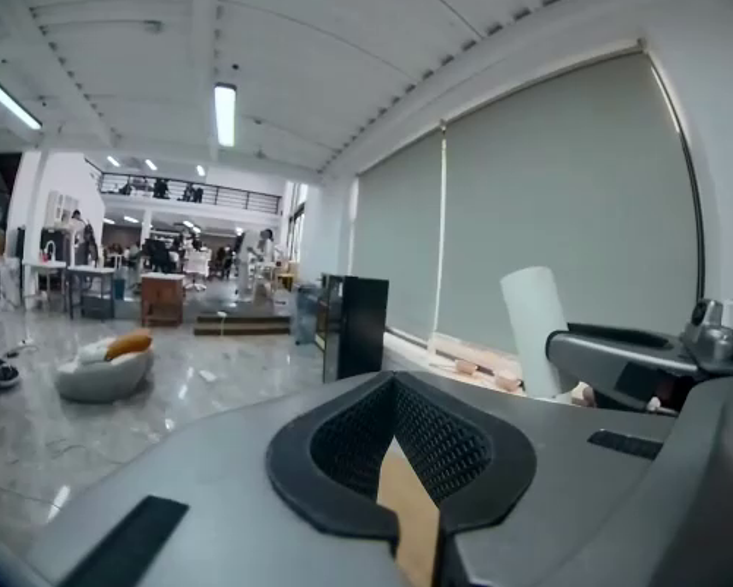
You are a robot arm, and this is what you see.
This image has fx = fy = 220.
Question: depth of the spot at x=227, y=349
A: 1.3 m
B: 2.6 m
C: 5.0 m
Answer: B: 2.6 m

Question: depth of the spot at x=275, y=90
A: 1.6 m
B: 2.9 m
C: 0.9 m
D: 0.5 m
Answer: A: 1.6 m

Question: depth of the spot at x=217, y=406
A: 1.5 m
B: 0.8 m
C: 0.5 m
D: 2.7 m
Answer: A: 1.5 m

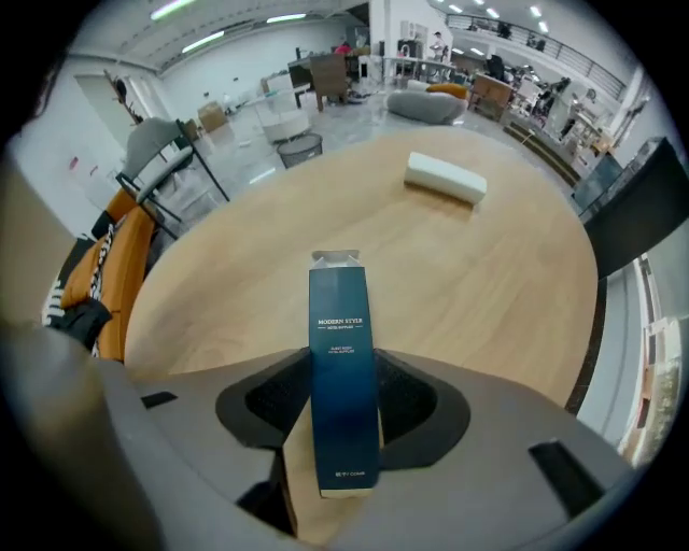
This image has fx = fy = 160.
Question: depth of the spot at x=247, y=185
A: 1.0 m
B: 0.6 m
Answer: A: 1.0 m

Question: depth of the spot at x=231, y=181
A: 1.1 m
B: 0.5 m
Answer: A: 1.1 m

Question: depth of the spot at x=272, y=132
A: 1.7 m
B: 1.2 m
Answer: B: 1.2 m

